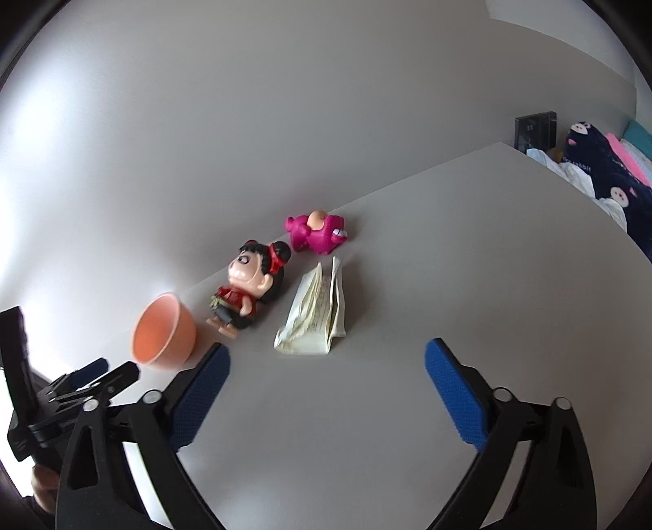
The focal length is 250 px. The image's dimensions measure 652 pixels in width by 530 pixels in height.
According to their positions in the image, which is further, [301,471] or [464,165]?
[464,165]

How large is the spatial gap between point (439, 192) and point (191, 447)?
0.371 meters

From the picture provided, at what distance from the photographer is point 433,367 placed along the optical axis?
0.099 m

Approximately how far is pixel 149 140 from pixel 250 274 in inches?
6.84

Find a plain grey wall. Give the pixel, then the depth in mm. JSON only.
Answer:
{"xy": [285, 102], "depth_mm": 194}

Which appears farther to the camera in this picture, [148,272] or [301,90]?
[148,272]

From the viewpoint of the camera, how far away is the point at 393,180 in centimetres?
28.6

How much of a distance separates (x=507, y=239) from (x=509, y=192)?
0.263 feet

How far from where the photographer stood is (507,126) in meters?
0.256

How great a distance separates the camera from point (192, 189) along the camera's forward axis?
226 millimetres

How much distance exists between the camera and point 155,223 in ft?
0.771

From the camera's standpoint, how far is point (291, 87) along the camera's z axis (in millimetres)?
185

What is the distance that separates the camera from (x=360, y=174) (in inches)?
10.65

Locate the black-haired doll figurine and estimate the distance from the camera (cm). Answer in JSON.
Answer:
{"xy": [248, 289], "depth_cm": 20.6}

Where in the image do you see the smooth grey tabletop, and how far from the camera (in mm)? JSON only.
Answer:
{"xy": [407, 285], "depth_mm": 199}

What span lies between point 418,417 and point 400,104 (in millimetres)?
291

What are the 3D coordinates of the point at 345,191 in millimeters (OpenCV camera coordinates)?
(22, -97, 281)

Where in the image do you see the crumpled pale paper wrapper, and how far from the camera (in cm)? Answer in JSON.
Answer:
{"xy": [313, 321], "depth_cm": 18.0}

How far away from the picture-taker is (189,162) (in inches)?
8.10

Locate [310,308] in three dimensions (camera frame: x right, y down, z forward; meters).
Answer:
(-0.012, 0.026, 0.188)

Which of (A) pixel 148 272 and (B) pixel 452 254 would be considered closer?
(B) pixel 452 254

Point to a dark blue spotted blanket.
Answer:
[602,171]
